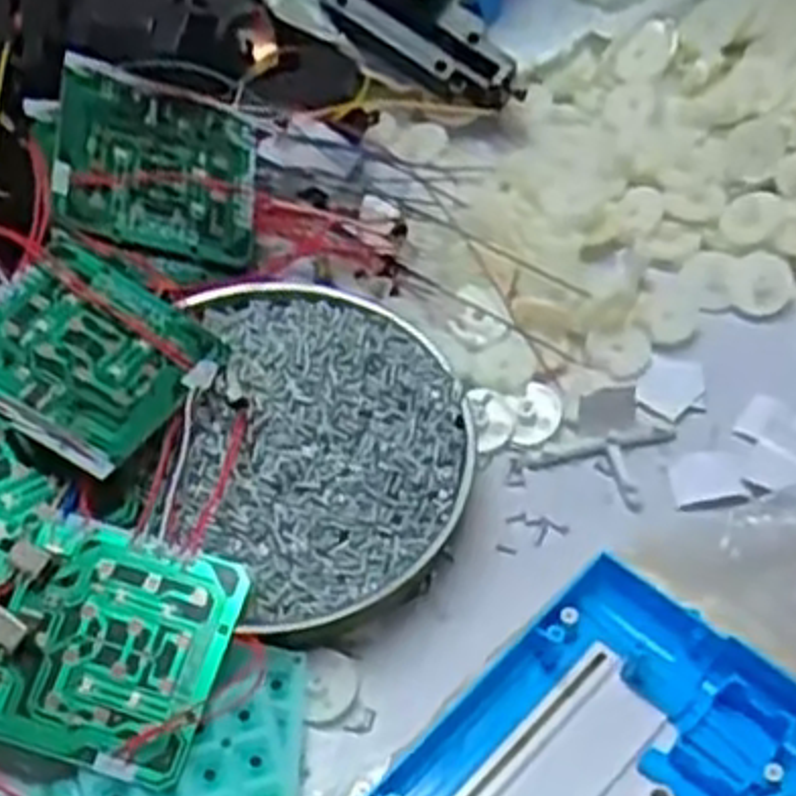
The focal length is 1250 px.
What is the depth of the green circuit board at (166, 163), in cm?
45.1
